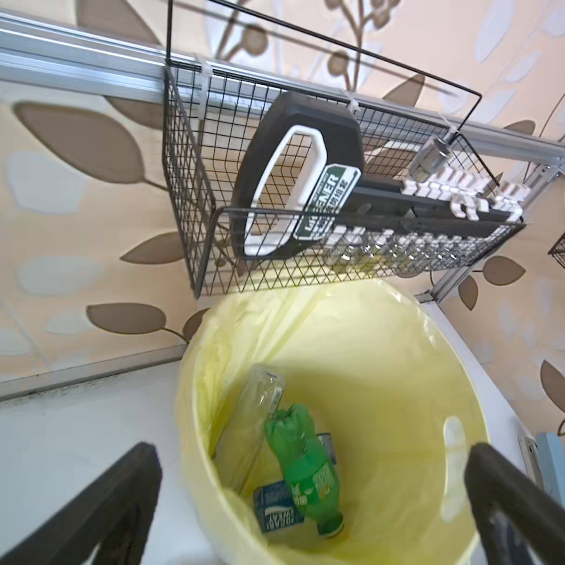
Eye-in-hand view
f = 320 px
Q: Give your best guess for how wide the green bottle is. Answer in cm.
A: Around 5.9 cm, I'd say.
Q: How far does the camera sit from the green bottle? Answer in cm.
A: 37.8 cm or so.
